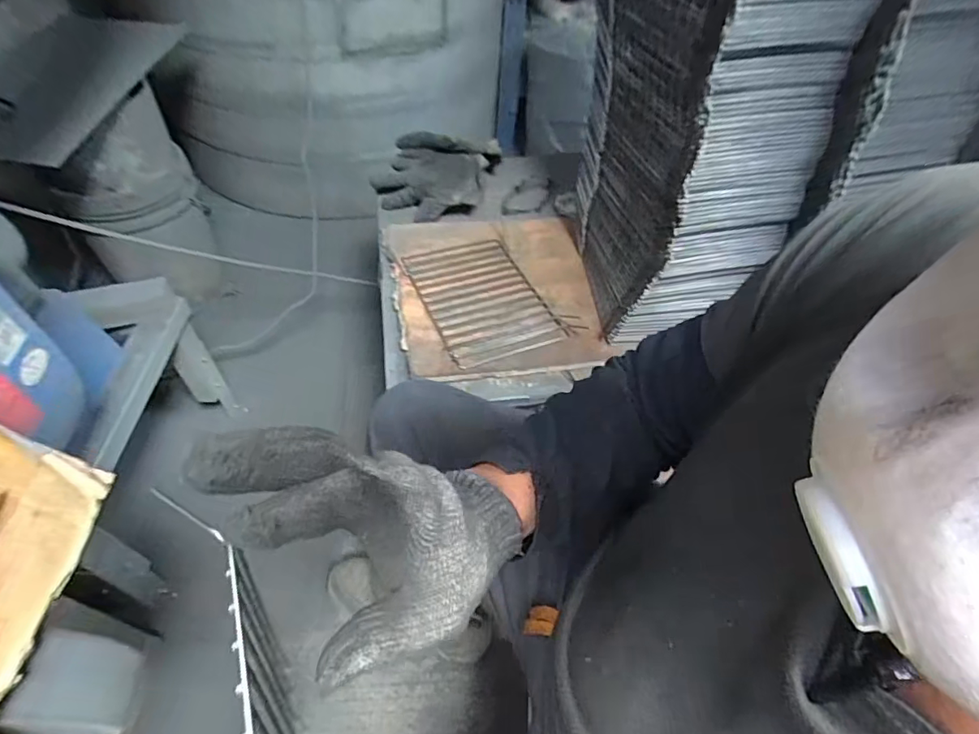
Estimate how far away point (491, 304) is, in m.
0.831
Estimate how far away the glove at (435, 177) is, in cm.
98.7
